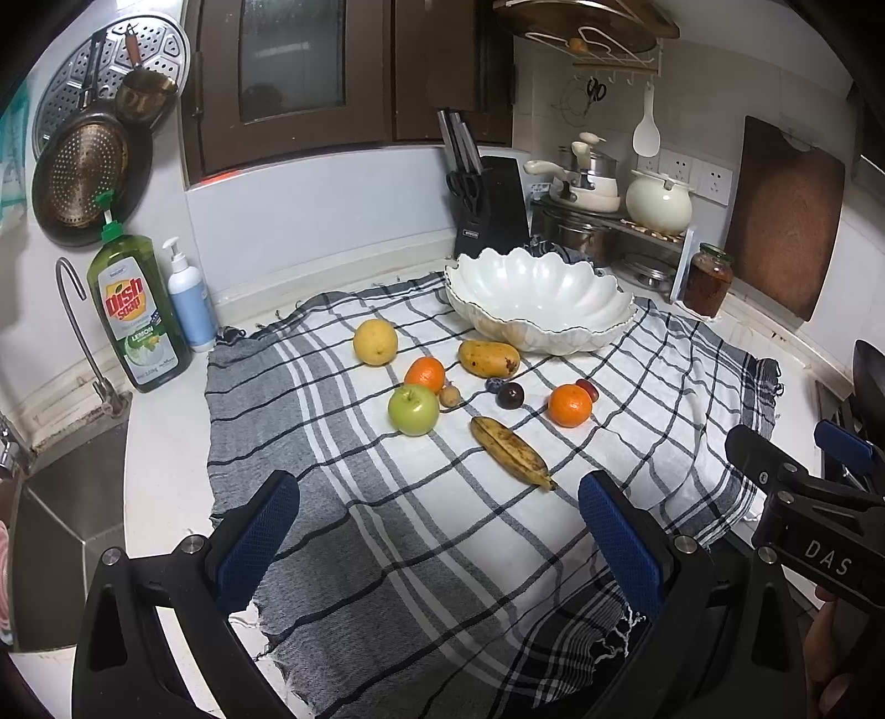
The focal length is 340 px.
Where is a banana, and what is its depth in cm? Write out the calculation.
Pixel: (511, 453)
Edge pixels: (502, 465), (524, 441)
Apparent span = √((524 − 502)² + (465 − 441)²) = 33 px
Physical span ≈ 2.9 cm
Distance from the camera = focal length × physical span / apparent span = 340 × 2.9 / 33 = 29.9 cm
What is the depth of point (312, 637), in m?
0.17
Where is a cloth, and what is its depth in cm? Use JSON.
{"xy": [425, 582], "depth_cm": 21.6}
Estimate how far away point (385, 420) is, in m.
0.35
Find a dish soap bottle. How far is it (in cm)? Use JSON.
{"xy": [149, 308], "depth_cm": 33.0}
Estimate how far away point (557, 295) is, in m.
0.56
